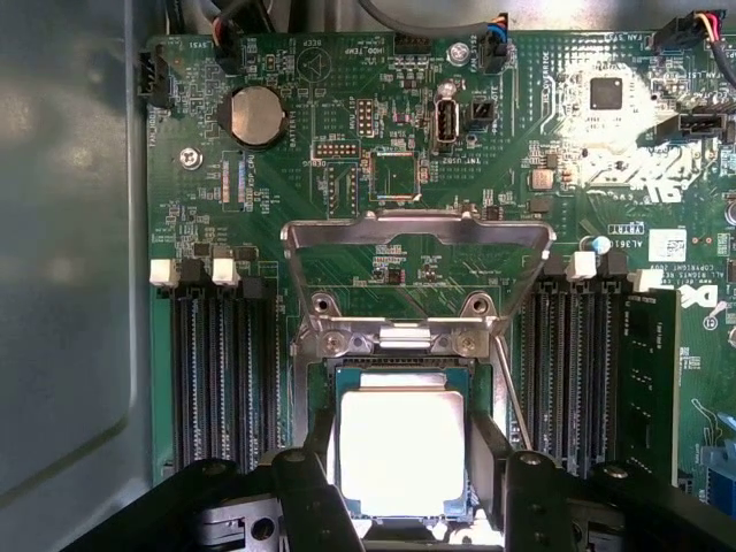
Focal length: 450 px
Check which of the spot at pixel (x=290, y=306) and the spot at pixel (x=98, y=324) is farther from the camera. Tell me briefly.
The farther one is the spot at pixel (x=290, y=306).
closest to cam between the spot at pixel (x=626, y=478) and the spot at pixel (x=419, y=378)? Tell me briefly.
The spot at pixel (x=626, y=478) is the nearer one.
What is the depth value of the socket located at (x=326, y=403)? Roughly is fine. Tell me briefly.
It's roughly 16 cm from the lens.
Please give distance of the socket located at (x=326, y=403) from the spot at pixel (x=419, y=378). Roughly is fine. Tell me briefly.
3 cm or so.
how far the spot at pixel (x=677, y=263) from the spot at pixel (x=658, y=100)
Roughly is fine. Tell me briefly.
Roughly 6 cm in a straight line.
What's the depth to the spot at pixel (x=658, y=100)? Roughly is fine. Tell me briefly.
Around 16 cm.
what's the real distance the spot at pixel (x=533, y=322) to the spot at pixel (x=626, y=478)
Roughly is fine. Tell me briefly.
About 7 cm.
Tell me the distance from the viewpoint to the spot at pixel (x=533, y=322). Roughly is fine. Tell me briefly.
Approximately 16 cm.
